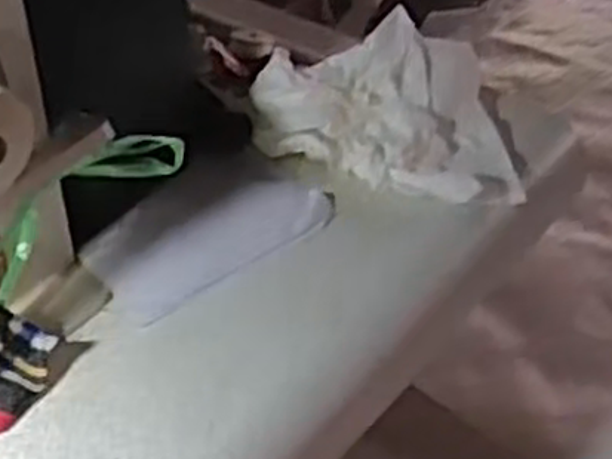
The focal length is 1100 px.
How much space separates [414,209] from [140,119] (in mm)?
127

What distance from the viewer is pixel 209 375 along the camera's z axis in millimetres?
424

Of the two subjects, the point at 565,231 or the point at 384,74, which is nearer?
the point at 384,74

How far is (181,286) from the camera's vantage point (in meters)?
0.460

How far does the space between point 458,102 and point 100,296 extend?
0.654 ft

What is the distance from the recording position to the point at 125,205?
0.496 metres

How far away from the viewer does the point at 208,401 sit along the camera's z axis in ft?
1.358

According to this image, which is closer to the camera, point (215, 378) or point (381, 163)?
point (215, 378)

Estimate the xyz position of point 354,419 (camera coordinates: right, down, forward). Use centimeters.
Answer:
(2.0, 7.6, 43.9)

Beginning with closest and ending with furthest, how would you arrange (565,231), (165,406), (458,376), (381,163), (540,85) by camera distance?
(165,406), (381,163), (458,376), (565,231), (540,85)

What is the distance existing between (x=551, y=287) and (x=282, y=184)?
0.251m

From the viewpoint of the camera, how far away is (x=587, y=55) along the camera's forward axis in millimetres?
926

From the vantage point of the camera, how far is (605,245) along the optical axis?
732 mm

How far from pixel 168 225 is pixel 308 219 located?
6.2 centimetres

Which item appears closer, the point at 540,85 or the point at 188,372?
the point at 188,372

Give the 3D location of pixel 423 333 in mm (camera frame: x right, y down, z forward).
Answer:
(50, 44, 468)

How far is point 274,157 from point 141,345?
0.122 meters

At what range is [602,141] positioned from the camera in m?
0.814

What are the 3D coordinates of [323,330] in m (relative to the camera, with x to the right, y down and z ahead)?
(0.007, 0.041, 0.447)

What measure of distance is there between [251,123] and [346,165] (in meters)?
0.052

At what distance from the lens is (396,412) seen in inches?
25.56

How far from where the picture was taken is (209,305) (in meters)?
0.452

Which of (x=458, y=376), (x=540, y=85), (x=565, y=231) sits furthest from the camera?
(x=540, y=85)
